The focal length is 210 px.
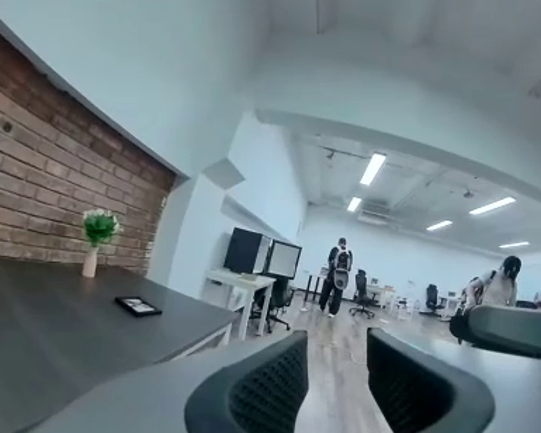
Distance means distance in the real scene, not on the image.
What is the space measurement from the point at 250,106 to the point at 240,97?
0.102 metres

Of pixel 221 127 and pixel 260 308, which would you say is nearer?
pixel 221 127

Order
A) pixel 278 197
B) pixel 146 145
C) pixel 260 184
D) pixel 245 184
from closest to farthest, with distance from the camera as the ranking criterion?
pixel 146 145, pixel 245 184, pixel 260 184, pixel 278 197

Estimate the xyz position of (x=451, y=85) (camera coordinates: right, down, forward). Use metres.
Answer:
(1.530, -1.265, 1.297)

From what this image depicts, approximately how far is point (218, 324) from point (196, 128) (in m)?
1.224

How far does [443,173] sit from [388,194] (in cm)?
137.4

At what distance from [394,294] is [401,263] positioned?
0.692m

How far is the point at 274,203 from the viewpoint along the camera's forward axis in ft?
11.350

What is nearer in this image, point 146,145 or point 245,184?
point 146,145

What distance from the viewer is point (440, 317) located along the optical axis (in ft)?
10.941

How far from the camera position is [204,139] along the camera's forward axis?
1560 millimetres

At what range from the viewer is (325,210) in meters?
4.502

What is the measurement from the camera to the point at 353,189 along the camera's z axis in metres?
4.422

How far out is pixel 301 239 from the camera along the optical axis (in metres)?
4.512

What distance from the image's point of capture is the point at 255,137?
182.4 cm

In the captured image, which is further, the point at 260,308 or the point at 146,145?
the point at 260,308

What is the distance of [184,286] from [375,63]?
2.417m

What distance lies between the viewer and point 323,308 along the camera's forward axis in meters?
4.038

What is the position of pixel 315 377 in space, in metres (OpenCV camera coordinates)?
(0.343, 1.560, 1.717)

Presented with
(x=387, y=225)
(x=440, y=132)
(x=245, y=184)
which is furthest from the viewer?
(x=387, y=225)

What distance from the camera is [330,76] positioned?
1587mm

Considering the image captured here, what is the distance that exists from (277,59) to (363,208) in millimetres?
3351

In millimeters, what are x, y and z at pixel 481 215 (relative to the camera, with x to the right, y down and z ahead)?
(4151, -81, 2906)
